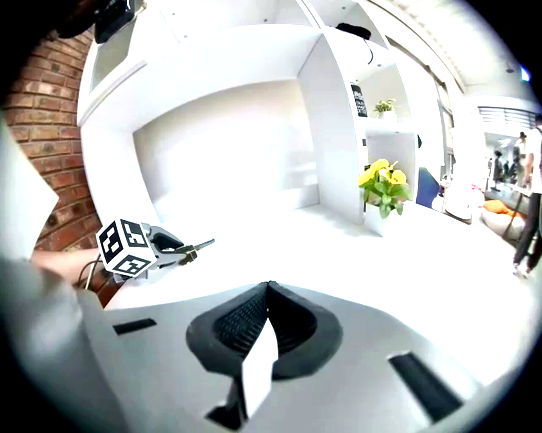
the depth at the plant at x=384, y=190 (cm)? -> 18.1 centimeters
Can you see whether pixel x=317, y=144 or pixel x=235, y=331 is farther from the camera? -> pixel x=317, y=144
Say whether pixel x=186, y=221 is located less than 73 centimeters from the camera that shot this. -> yep
